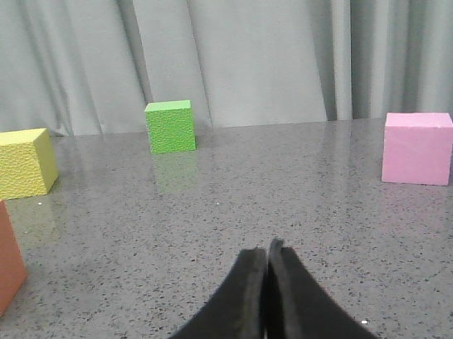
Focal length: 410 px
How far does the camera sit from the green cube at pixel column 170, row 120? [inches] Roughly 21.6 in.
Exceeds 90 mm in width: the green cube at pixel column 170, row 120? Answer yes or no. No.
